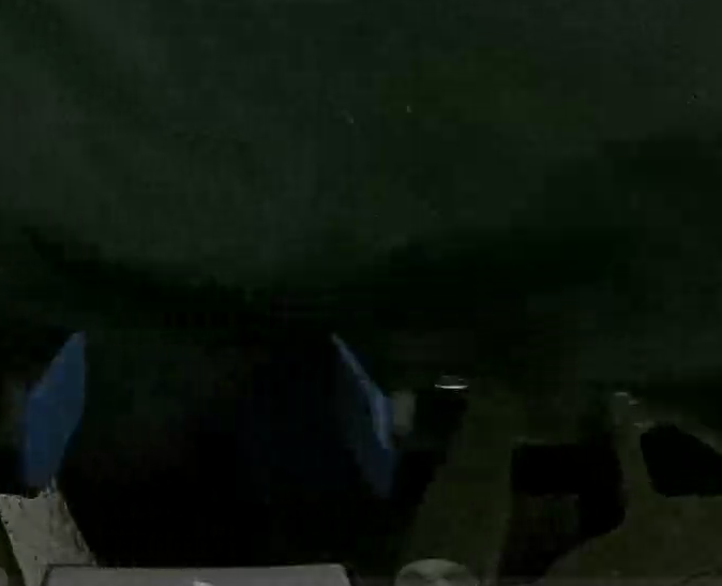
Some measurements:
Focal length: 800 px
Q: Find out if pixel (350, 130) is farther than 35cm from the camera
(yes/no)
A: No
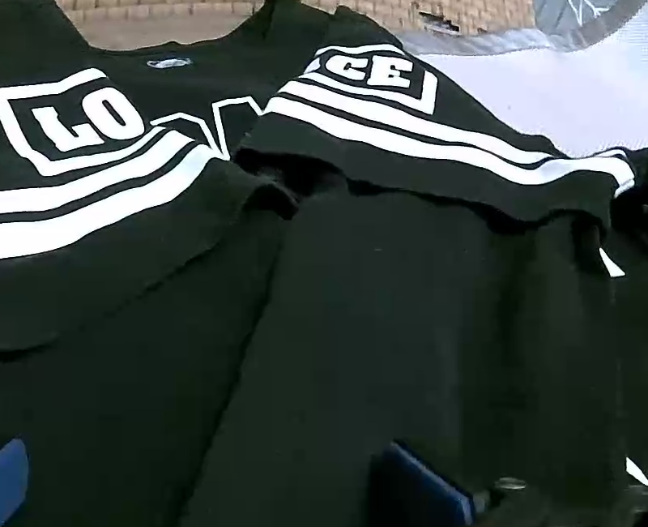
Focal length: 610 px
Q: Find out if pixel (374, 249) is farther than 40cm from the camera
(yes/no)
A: No
